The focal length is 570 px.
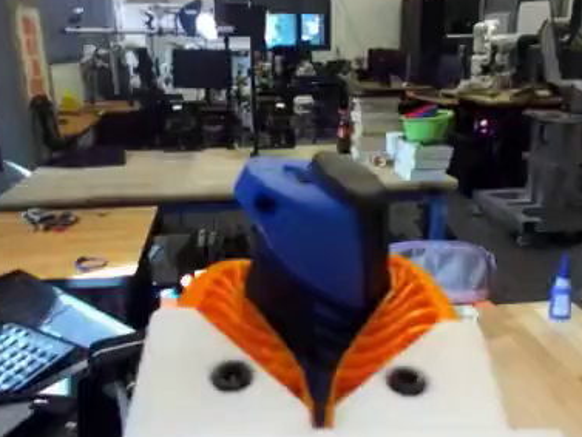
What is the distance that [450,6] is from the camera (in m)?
5.826

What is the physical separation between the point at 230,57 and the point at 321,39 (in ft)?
6.316

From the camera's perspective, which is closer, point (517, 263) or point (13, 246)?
point (13, 246)

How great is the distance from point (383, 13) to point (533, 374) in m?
5.885

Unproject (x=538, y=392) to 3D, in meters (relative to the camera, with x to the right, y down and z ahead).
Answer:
(0.340, 0.241, 0.767)

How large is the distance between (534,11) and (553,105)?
1401 millimetres

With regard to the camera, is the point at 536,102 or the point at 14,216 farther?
the point at 536,102

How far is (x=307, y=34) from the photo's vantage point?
5783 millimetres

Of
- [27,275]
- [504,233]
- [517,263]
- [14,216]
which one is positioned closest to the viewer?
[27,275]

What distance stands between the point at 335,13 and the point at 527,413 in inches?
229.50

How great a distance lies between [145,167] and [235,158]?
0.392 m

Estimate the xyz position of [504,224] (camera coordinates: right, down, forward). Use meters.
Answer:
(1.466, 0.042, 3.850)

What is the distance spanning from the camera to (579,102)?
3.553 meters

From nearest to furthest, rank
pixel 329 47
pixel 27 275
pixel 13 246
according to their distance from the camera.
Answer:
pixel 27 275 < pixel 13 246 < pixel 329 47

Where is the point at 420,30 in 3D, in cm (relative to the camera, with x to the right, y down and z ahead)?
(124.9, -181.7, 541.7)

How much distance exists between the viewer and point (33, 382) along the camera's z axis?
74.3 centimetres

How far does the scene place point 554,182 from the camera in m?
3.630

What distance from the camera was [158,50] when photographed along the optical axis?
503.5 cm

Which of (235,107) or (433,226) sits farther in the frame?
(235,107)

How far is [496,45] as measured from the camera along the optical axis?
4.692 m

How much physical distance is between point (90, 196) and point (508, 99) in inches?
125.09

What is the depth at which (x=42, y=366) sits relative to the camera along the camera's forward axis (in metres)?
0.766

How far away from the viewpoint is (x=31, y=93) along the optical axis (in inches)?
134.91
